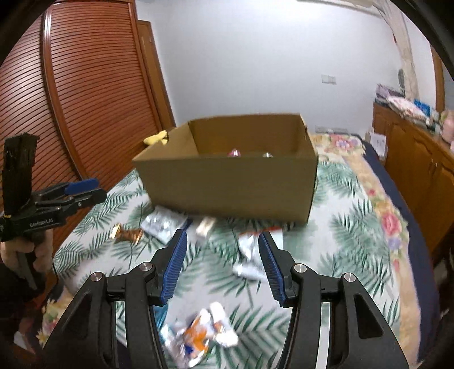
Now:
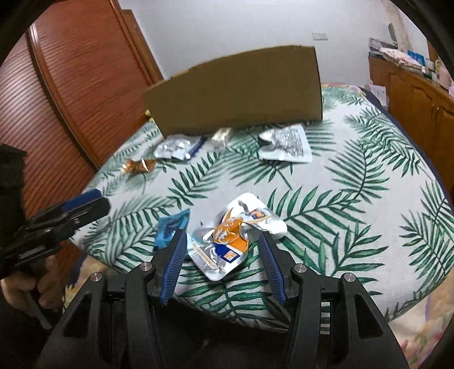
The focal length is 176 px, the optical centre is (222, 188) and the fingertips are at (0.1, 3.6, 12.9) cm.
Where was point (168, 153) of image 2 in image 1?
[154, 231]
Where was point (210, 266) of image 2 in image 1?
[179, 358]
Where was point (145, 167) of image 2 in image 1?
[132, 236]
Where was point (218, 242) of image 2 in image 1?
[186, 344]
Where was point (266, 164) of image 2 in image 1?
[238, 275]
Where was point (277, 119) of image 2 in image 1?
[263, 216]
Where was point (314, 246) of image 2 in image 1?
[256, 358]
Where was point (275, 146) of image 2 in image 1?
[249, 260]
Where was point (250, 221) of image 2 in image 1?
[212, 332]
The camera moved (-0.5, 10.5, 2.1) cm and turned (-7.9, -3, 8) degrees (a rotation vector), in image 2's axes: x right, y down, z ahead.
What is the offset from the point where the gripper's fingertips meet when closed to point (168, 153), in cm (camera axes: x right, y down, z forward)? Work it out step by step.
Match in image 1: (154, 231)
Lens distortion: too large to triangulate
Depth ~ 27.3 cm
Right of the camera ~ -8.7 cm
Down from the camera ~ -5.8 cm
From the fingertips = (right, down, depth) - fingertips = (-8.7, -5.8, 27.3) - (0.1, 3.6, 12.9) = (-8.8, -9.4, 14.4) cm
Would the fingertips close on that exact spot? no
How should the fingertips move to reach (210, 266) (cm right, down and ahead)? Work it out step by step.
Match in image 1: (179, 358)
Lens distortion: too large to triangulate
Depth ~ 11.8 cm
Right of the camera ~ -0.8 cm
Down from the camera ~ 5.6 cm
From the fingertips = (right, down, depth) - fingertips = (-0.8, 5.6, 11.8) - (0.1, 3.6, 12.9) = (-0.9, 2.0, -1.1) cm
Would the fingertips close on that exact spot? maybe
